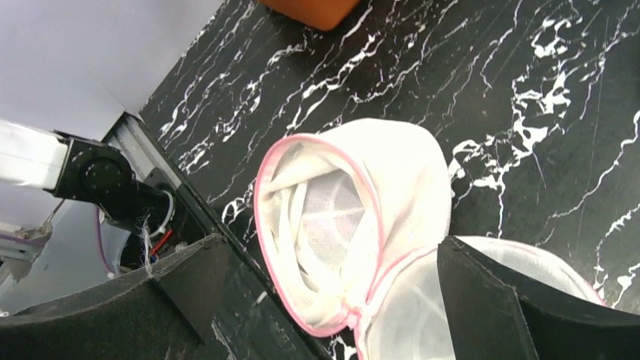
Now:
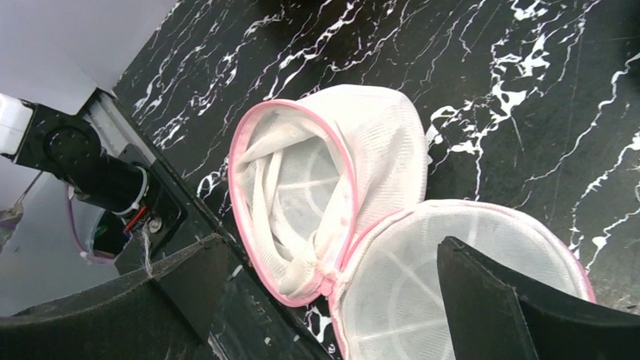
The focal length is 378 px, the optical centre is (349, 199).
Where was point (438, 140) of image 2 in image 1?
[460, 174]
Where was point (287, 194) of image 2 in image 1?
[312, 224]
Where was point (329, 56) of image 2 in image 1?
[351, 87]
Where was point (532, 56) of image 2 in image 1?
[553, 94]
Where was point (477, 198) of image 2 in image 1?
[500, 234]
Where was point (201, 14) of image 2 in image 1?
[225, 42]
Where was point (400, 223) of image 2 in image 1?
[425, 259]
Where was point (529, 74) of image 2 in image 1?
[550, 111]
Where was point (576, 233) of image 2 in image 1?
[600, 272]
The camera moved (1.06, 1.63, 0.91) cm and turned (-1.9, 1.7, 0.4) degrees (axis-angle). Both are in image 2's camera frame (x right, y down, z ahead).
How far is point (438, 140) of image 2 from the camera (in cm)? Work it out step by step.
Match in image 1: (460, 174)
Lens distortion: small
With the camera's turn undone = (460, 174) rotated by (1.9, -1.7, -0.4) degrees = (448, 161)
Disparity in y = 161 - 140 = 21 px
Pixels from centre = 161 - 199 = -38 px
Depth = (focal length * move down - pixels from centre * move ahead) / disparity = (378 * 1.63 - (-38) * 0.91) / 21 = (616.14 - (-34.58)) / 21 = 650.72 / 21 = 31.0 cm
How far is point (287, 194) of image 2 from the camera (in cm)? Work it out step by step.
Match in image 1: (312, 224)
Lens distortion: small
With the camera's turn undone = (312, 224) rotated by (1.9, -1.7, -0.4) degrees = (301, 212)
Disparity in y = 212 - 194 = 18 px
Pixels from centre = 212 - 199 = 13 px
Depth = (focal length * move down - pixels from centre * move ahead) / disparity = (378 * 1.63 - 13 * 0.91) / 18 = (616.14 - 11.83) / 18 = 604.31 / 18 = 33.6 cm
